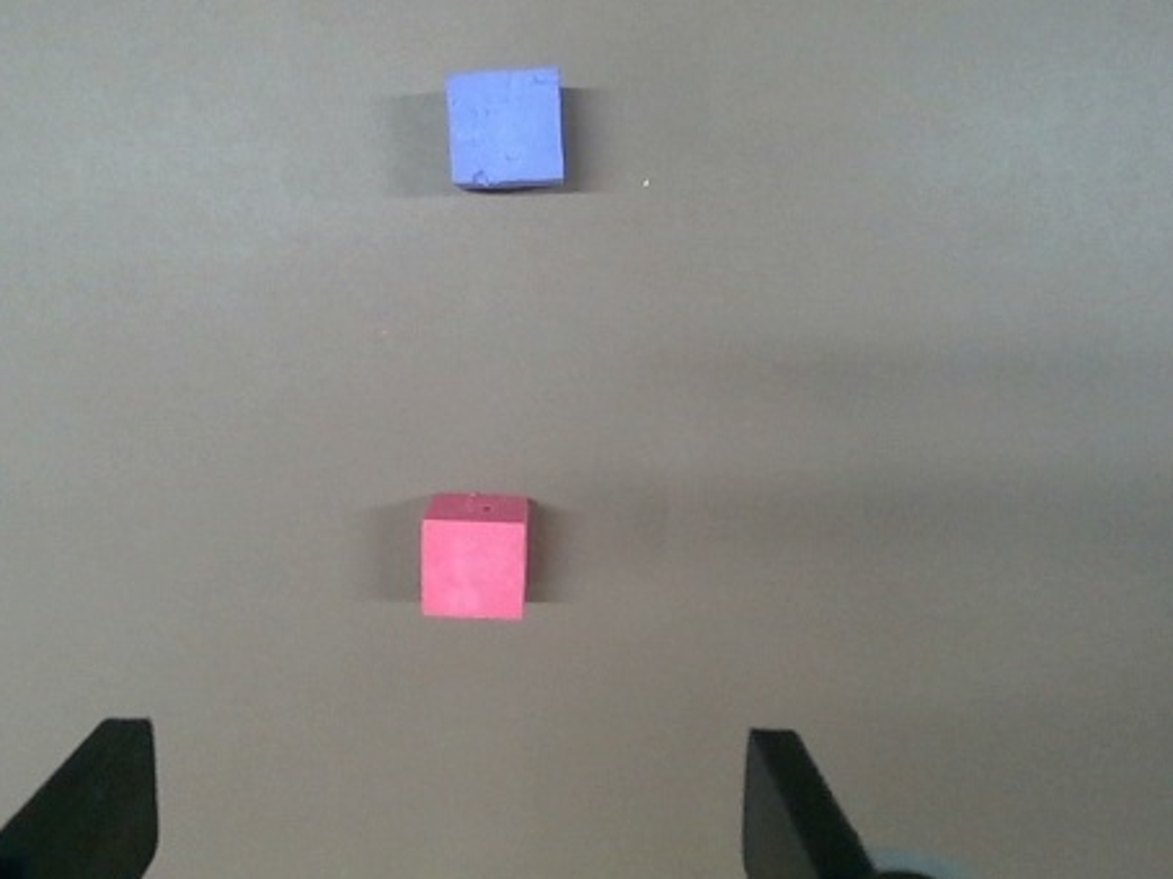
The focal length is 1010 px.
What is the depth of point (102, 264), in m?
0.620
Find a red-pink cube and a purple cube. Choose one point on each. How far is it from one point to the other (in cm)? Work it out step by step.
Red-pink cube: at (474, 536), depth ~ 58.4 cm
Purple cube: at (502, 112), depth ~ 53.9 cm
Difference in the image plane ~ 23.4 cm
Depth difference = 58.4 - 53.9 = 4.5 cm
Distance = sqrt(difference in the image plane**2 + depth difference**2) = sqrt(23.4**2 + 4.5**2) = 23.8 cm
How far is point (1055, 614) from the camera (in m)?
0.636
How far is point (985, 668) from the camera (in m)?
0.644
